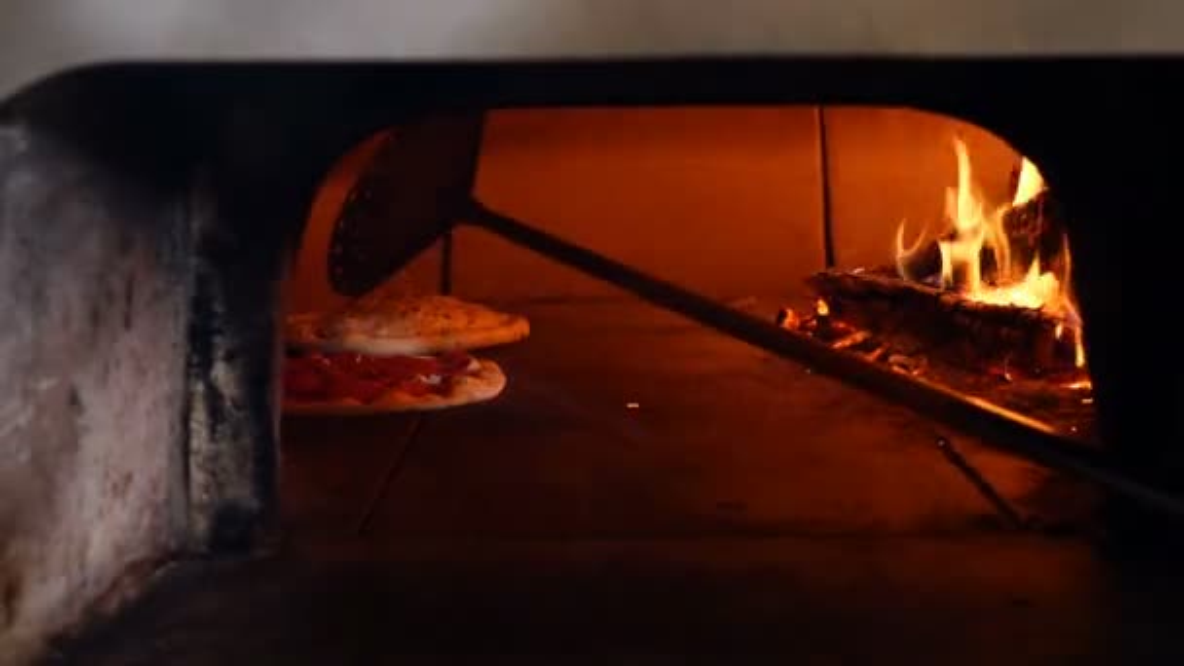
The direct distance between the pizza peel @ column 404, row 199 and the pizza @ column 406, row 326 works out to 1.6 ft.
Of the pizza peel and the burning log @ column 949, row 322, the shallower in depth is the pizza peel.
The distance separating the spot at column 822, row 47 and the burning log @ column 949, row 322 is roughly 3.3 ft.
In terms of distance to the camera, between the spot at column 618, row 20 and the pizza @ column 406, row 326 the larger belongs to the pizza @ column 406, row 326.
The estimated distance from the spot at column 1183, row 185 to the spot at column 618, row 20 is 2.0 ft.
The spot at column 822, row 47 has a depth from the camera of 5.1 ft.
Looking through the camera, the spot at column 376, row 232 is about 6.9 ft away.
